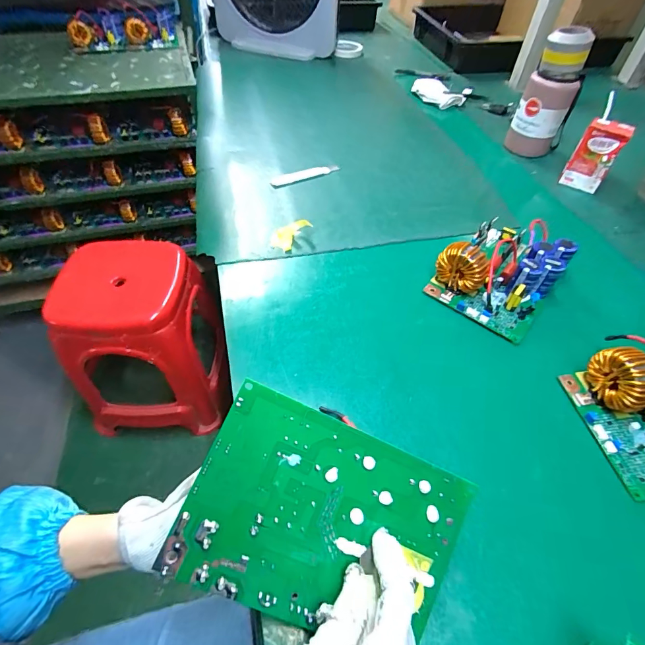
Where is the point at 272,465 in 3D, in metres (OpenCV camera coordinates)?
(-0.036, 0.101, 0.270)

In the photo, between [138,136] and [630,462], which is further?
[138,136]

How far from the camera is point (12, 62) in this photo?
1147mm

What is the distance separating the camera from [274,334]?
1.544 feet

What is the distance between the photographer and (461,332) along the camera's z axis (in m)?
0.489

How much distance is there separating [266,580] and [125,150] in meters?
1.178

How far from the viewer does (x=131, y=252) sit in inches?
37.30

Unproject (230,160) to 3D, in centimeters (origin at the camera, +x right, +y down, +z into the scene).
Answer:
(-18.4, -32.5, 76.6)

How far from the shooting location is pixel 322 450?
0.279 metres

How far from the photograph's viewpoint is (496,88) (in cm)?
108.3

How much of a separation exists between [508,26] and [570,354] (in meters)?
1.519

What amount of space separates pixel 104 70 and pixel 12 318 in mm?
855

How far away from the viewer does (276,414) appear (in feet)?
0.899

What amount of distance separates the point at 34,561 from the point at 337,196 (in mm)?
590

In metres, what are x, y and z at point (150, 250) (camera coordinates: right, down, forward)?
(-0.435, -0.183, 0.968)

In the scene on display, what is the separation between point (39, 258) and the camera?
124.3cm

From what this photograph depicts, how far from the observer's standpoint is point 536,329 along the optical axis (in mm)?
494

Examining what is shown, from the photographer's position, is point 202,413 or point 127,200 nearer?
point 202,413

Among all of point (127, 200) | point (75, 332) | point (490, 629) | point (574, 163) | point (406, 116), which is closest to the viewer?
point (490, 629)

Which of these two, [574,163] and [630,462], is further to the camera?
[574,163]

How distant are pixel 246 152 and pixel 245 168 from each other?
7.1 centimetres

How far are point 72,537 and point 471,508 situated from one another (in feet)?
1.109

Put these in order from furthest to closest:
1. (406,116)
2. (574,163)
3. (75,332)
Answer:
(406,116)
(75,332)
(574,163)
